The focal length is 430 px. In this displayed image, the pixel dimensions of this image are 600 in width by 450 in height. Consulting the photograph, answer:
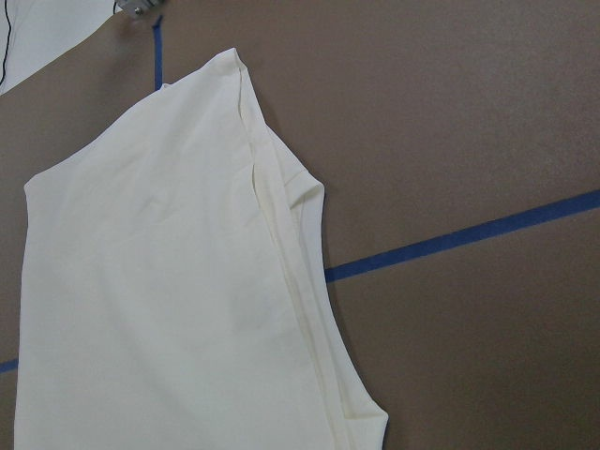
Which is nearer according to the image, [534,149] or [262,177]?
[534,149]

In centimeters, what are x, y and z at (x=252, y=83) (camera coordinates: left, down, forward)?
(4.5, -13.0, 40.3)

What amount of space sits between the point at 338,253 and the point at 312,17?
0.226 meters

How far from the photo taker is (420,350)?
265mm

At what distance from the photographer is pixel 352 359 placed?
0.924ft

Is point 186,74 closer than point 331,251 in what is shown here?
No

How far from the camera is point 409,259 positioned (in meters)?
0.285

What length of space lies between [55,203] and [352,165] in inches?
13.77

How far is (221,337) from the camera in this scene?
0.326 metres

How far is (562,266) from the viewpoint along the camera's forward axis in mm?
244

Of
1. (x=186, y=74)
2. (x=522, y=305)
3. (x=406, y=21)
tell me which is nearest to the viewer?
(x=522, y=305)

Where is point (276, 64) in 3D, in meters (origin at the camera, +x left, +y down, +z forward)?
(0.023, -0.146, 0.397)

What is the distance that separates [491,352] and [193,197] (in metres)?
0.270

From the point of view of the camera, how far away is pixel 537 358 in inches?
9.31

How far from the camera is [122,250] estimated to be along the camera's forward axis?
411mm

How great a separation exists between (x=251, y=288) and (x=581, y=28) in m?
0.286

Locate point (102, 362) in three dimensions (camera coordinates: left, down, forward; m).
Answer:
(0.171, 0.120, 0.373)

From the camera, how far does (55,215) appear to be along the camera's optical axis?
477 millimetres

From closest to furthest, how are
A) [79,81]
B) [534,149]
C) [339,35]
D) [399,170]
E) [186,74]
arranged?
[534,149], [399,170], [339,35], [186,74], [79,81]

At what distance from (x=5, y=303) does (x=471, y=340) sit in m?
0.474

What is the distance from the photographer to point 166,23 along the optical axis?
19.55 inches

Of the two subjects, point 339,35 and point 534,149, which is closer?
point 534,149

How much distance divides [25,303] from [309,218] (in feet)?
1.086
